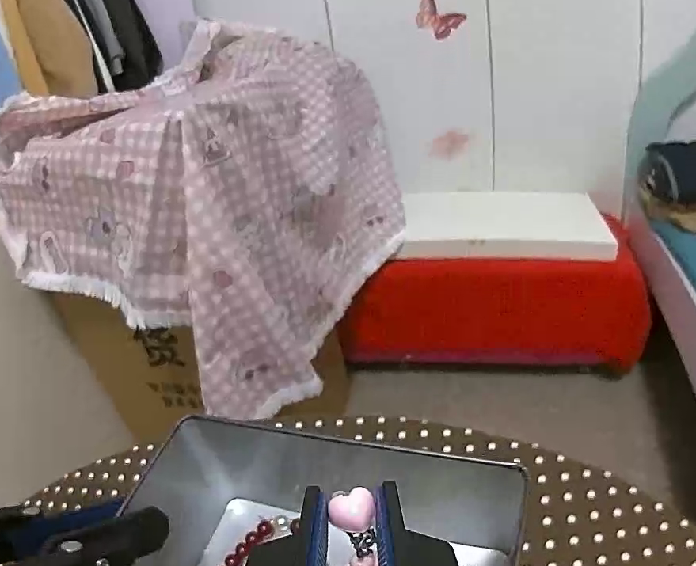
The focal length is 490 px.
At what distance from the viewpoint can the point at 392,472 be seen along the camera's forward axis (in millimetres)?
173

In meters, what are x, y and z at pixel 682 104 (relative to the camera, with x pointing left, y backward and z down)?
(-0.883, -1.041, -0.537)

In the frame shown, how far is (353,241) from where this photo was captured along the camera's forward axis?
1078mm

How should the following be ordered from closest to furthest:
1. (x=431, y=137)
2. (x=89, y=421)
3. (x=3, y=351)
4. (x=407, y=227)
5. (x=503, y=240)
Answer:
(x=3, y=351) < (x=89, y=421) < (x=503, y=240) < (x=407, y=227) < (x=431, y=137)

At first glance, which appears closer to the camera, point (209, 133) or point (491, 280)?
point (209, 133)

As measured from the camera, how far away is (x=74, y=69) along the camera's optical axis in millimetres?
894

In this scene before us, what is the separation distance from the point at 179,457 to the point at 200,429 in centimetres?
1.6

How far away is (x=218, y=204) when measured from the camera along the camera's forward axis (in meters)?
0.660

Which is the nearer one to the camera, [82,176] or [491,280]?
[82,176]

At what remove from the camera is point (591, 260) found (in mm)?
1045

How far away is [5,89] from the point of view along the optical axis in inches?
29.97

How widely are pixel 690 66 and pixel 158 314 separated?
4.505ft

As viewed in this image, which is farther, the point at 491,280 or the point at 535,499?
the point at 491,280

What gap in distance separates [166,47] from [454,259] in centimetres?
94.7

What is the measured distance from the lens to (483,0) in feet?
3.508

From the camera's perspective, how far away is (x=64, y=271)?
29.72 inches

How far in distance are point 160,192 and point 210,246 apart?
10.5 centimetres

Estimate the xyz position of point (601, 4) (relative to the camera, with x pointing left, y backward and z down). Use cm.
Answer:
(-62.6, -98.8, -75.4)

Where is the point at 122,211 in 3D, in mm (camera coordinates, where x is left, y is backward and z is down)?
(327, -667, -117)

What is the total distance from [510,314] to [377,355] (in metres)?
0.361

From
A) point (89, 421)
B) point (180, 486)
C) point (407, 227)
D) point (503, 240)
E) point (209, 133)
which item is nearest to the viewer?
point (180, 486)

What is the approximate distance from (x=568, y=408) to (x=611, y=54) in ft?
3.094

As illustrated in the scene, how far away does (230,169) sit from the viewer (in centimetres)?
68.0
